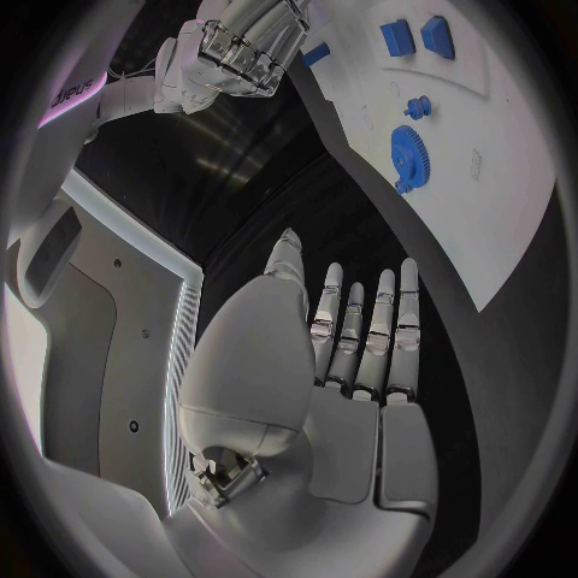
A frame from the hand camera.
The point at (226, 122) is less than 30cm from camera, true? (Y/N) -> N
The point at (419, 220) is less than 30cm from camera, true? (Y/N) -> Y
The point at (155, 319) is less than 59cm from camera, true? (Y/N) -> N
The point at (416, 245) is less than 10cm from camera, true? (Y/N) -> N
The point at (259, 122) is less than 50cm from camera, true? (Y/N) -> N
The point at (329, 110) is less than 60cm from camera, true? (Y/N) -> Y
